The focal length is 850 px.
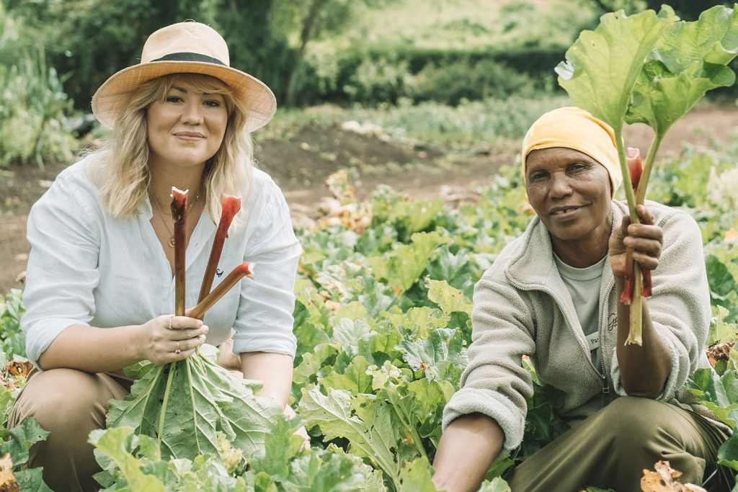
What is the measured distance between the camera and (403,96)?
25.2 meters

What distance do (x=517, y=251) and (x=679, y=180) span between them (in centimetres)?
474

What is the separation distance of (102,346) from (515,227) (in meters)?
3.59

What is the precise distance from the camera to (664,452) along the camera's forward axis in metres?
2.40

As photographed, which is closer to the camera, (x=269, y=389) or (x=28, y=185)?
(x=269, y=389)

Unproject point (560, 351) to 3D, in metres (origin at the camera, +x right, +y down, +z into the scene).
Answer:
(0.61, 0.33, 2.69)

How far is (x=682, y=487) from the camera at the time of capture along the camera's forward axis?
221 centimetres

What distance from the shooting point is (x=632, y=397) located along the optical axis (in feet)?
8.02

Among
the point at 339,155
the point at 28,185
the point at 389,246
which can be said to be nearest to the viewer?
the point at 389,246

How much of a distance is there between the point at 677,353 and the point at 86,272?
1830 mm

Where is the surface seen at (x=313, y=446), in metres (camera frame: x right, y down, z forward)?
(-0.20, 0.71, 3.03)

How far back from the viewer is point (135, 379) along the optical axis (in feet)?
9.31

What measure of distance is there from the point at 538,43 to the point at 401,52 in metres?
5.86

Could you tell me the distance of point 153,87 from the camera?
2844 millimetres

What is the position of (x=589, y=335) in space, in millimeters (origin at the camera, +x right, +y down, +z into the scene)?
(696, 282, 2686)

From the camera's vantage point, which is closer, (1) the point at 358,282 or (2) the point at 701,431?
(2) the point at 701,431

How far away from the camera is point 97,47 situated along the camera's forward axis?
16469 mm

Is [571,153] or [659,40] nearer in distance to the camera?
[659,40]

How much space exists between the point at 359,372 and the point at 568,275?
78 cm

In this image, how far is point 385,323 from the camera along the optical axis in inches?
132

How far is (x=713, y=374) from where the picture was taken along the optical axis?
281cm

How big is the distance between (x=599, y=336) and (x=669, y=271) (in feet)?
0.96

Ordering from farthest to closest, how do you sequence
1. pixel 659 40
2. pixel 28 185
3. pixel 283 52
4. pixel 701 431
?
pixel 283 52, pixel 28 185, pixel 701 431, pixel 659 40
